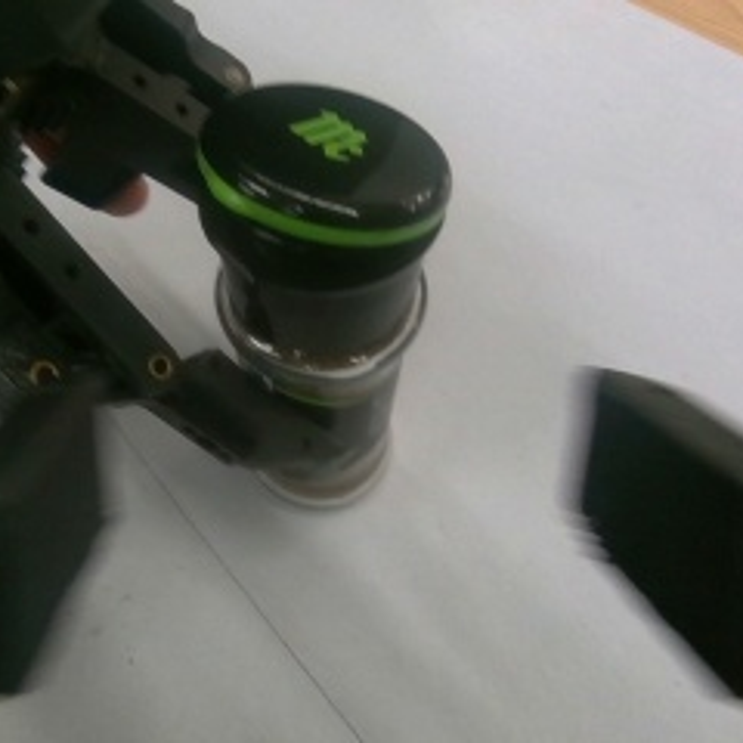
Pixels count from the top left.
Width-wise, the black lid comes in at 39 mm.
